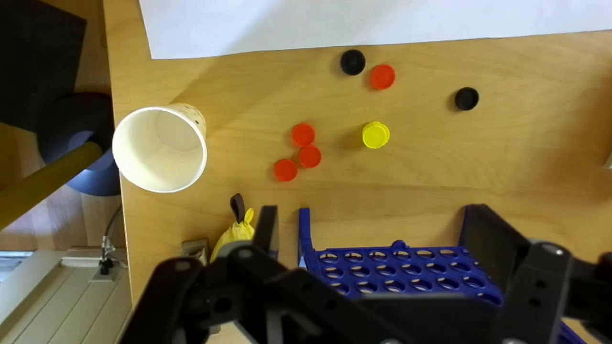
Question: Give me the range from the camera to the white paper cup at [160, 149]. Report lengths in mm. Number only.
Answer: 442

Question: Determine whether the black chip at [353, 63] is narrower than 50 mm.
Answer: yes

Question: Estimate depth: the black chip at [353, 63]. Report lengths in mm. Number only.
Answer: 442

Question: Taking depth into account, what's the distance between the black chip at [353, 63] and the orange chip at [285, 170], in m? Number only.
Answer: 0.168

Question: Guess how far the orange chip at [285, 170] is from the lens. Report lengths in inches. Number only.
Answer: 19.2

